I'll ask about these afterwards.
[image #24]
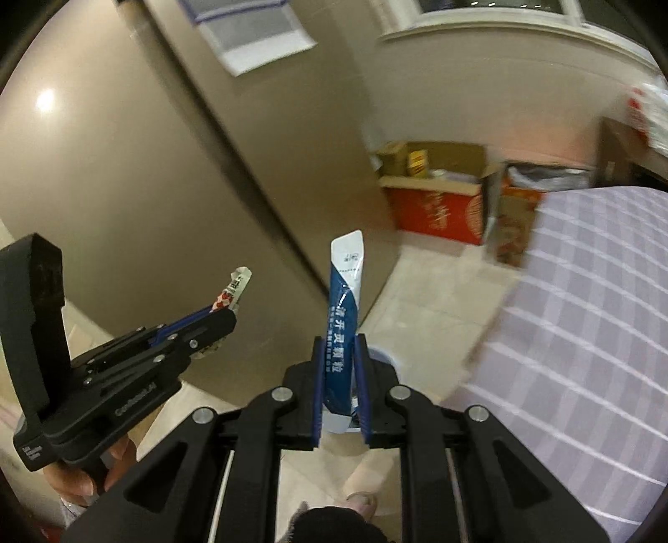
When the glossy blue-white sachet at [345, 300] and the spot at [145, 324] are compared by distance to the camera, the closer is the glossy blue-white sachet at [345, 300].
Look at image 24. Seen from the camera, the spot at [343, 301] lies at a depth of 0.126 metres.
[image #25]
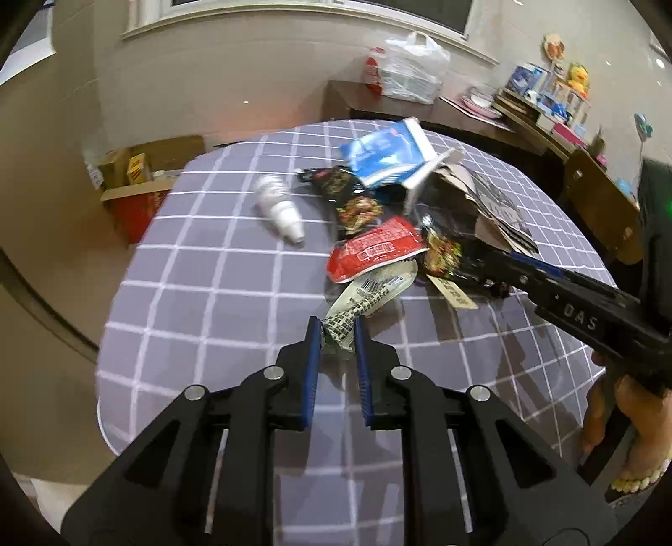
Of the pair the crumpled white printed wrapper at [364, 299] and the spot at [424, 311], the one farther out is the spot at [424, 311].
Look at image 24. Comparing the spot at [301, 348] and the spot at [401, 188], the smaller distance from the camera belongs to the spot at [301, 348].
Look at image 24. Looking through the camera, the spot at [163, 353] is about 0.103 metres away.
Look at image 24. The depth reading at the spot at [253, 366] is 0.665 metres.
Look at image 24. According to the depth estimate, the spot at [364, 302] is 1.005 metres from the camera.
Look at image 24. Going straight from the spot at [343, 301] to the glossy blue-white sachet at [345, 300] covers 0.001 metres.
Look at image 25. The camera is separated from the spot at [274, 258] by 0.169 metres.
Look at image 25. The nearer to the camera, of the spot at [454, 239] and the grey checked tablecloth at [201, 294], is the grey checked tablecloth at [201, 294].
